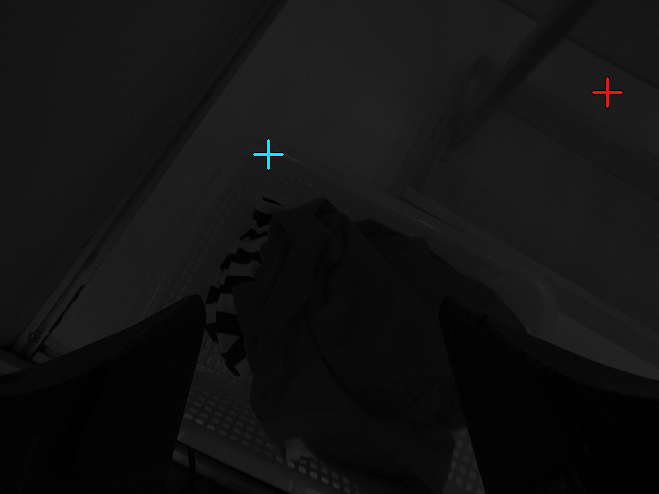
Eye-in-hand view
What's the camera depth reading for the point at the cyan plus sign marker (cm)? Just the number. 37.8
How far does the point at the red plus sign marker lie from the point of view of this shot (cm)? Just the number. 60.0
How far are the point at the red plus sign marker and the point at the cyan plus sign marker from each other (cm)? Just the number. 54.6
